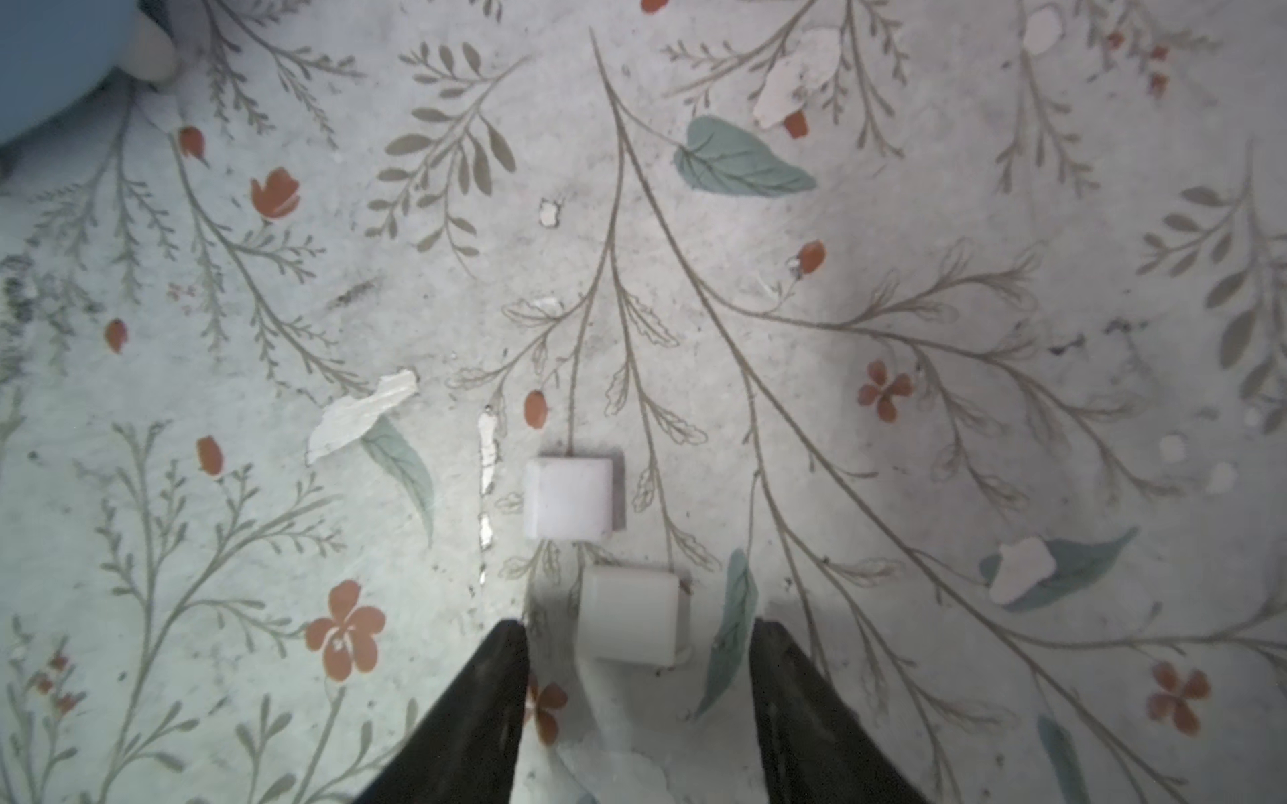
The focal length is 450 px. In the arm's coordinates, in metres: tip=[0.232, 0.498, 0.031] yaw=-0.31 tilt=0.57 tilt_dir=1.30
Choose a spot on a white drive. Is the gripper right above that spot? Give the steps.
White drive: pixel (631, 612)
Where the gripper would land: (641, 641)
Error right in the picture ≈ -0.003 m
Error up in the picture ≈ 0.005 m
Picture right, in the arm's axes = (cos(yaw), sin(yaw)) = (cos(-0.31), sin(-0.31)) = (0.952, -0.305)
Picture up, in the arm's axes = (-sin(yaw), cos(yaw)) = (0.305, 0.952)
Move = error right × picture right + error up × picture up = -0.003 × (0.952, -0.305) + 0.005 × (0.305, 0.952) = (-0.001, 0.006) m
New position = tip + move = (0.232, 0.498) + (-0.001, 0.006) = (0.231, 0.504) m
Length of the move = √((-0.001)² + 0.006²) = 0.006 m
Lined up (within 0.02 m)? 0.006 < 0.02, so yes
